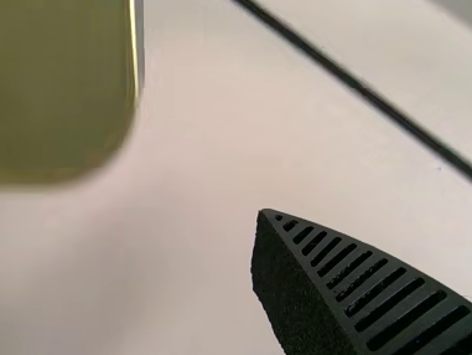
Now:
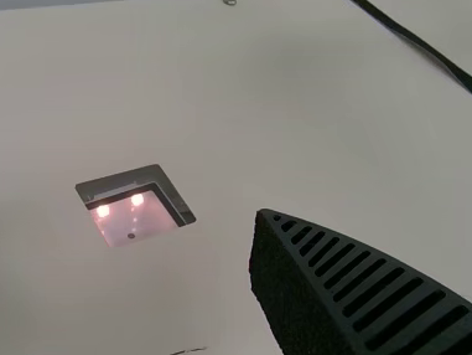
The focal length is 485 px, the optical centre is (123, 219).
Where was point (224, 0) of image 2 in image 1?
out of view
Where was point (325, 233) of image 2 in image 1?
on the gripper
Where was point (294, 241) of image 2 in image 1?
on the gripper
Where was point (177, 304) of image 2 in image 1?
out of view
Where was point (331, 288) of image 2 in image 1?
on the gripper
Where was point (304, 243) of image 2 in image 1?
on the gripper
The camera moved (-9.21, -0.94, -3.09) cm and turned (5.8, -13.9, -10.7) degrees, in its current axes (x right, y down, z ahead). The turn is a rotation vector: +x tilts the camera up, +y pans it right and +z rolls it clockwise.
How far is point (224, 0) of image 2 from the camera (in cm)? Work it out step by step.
In image 1: out of view, so can't triangulate
Depth ≈ 48.5 cm
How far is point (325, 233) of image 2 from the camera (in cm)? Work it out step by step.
In image 1: it moves with the camera, so can't triangulate
Depth ≈ 10.7 cm
